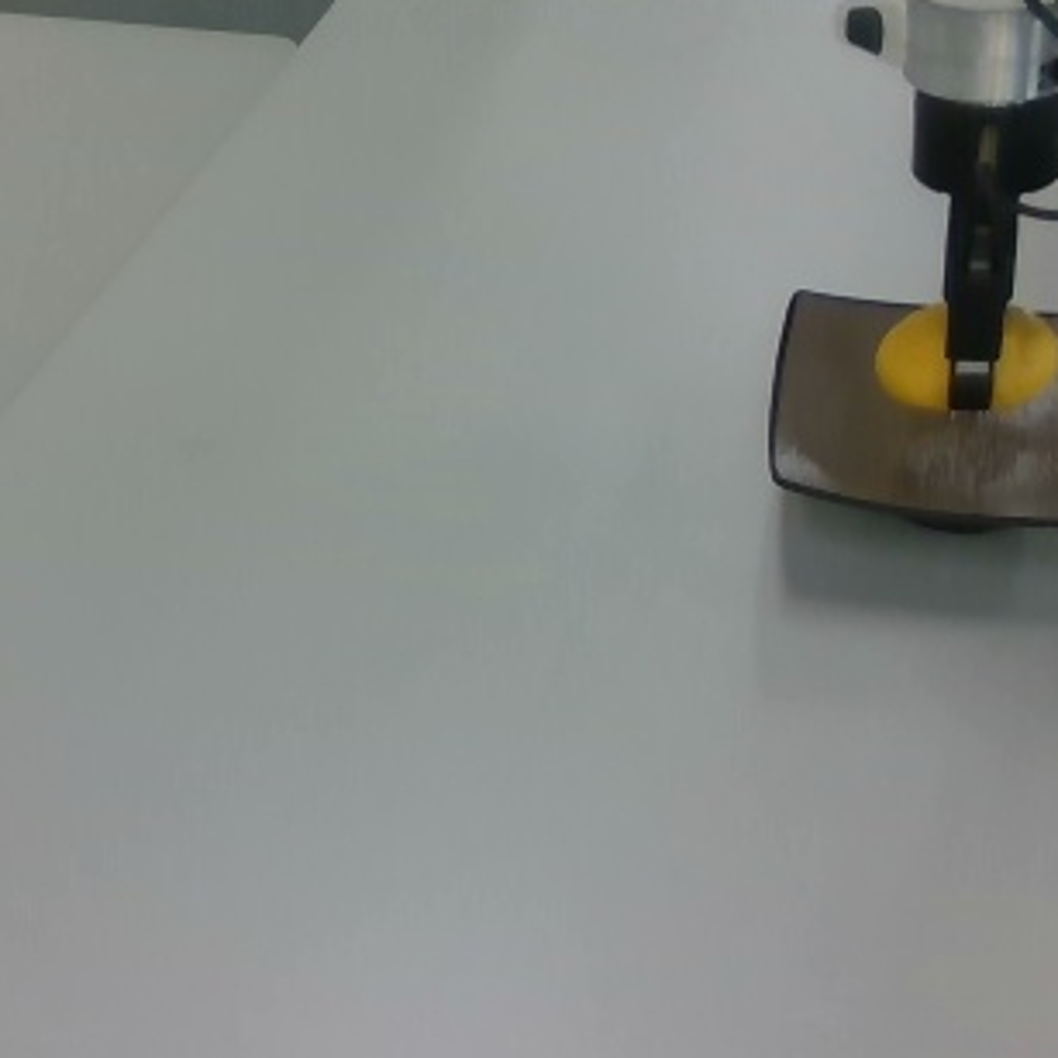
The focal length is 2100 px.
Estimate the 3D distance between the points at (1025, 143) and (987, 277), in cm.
6.8
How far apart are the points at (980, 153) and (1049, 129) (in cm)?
3.5
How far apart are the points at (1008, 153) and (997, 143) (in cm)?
0.8
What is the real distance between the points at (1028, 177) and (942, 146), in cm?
4.5
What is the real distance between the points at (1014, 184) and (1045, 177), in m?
0.02
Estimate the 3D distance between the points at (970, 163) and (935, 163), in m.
0.02
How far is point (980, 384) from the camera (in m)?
1.11
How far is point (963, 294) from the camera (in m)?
1.06
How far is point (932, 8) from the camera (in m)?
1.02
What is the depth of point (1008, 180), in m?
1.05
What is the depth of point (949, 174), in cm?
106.5
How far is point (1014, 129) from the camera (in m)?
1.04
